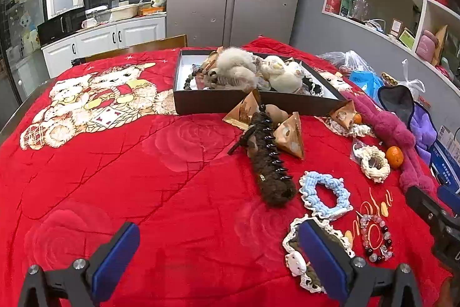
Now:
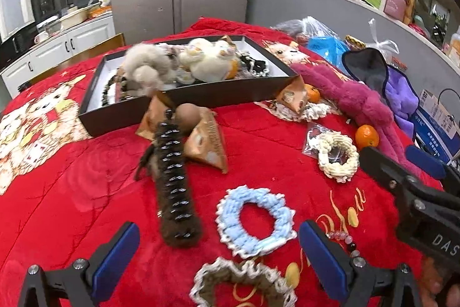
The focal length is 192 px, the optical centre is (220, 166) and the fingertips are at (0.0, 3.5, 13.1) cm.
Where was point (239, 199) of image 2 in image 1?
[315, 178]
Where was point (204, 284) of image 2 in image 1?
[296, 234]
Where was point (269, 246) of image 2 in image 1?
[337, 212]
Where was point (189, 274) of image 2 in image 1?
[281, 227]
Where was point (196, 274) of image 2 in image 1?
[290, 225]
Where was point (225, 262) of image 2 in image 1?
[310, 218]
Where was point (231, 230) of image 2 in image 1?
[311, 198]
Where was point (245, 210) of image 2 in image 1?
[317, 187]
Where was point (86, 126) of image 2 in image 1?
[176, 103]
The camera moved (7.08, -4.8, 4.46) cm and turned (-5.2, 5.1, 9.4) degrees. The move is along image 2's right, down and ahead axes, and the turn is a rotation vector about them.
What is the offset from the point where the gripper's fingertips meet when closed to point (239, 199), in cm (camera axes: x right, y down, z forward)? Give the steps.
Match in image 1: (315, 178)
Lens distortion: too large to triangulate
Depth by eye ~ 15.8 cm
Right of the camera = (x - centre x) * depth / focal length = (239 - 220) * 15.8 / 192 = 1.6 cm
Down from the camera = (y - centre y) * depth / focal length = (199 - 166) * 15.8 / 192 = 2.7 cm
From the fingertips = (right, down, depth) - fingertips = (1.6, 2.7, 15.8) - (0.0, 3.5, 13.1) = (1.6, -0.8, 2.7) cm
Would closing now pinch that exact spot? no
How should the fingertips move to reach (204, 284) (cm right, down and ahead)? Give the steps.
Match in image 1: (296, 234)
Lens distortion: too large to triangulate
Depth by eye ~ 11.5 cm
Right of the camera ~ -1.1 cm
Down from the camera ~ 8.2 cm
From the fingertips = (right, down, depth) - fingertips = (-1.1, 8.2, 11.5) - (0.0, 3.5, 13.1) = (-1.1, 4.7, -1.6) cm
Would closing now pinch that exact spot? no
